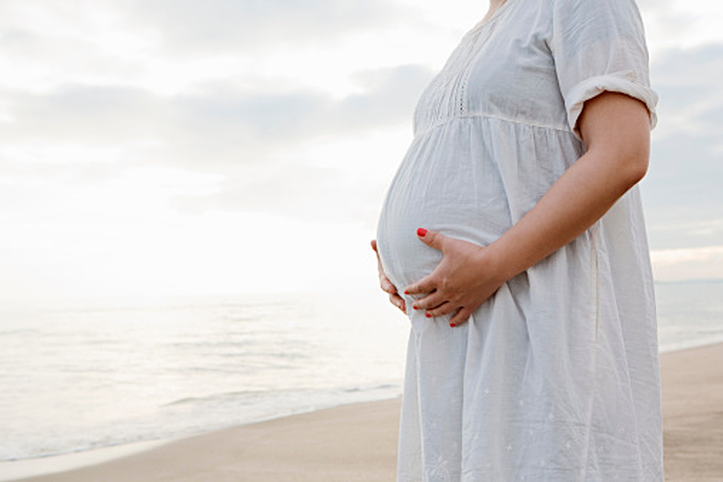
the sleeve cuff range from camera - 1.5 m
